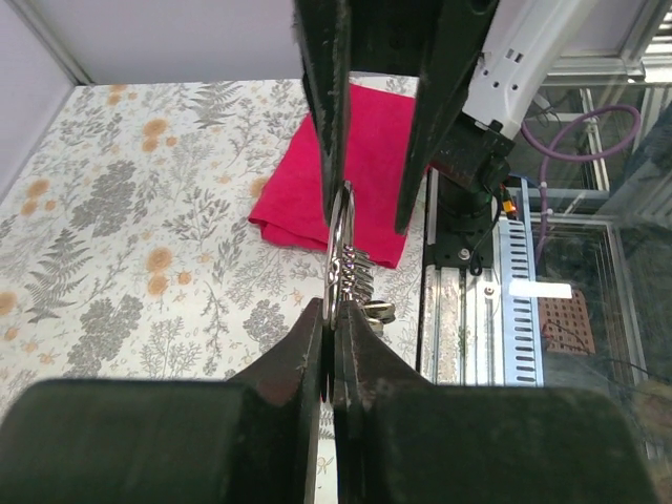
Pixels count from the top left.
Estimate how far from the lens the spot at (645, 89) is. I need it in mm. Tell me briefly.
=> That's 632mm.
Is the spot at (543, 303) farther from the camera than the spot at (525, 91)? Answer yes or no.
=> Yes
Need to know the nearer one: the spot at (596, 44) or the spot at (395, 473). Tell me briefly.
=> That's the spot at (395, 473).
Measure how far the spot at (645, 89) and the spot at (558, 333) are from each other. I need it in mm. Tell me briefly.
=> My estimate is 455mm.
